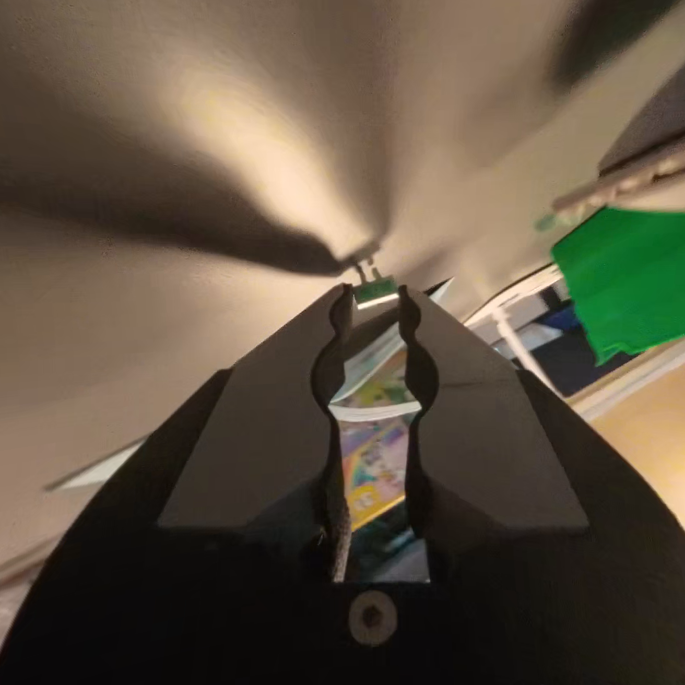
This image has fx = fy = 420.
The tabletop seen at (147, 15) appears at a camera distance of 5 cm.
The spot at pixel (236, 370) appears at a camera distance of 10 cm.
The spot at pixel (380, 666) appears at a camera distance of 5 cm.
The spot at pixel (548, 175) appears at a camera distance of 16 cm.
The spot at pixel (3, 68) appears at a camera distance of 5 cm.
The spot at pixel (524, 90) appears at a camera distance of 10 cm.
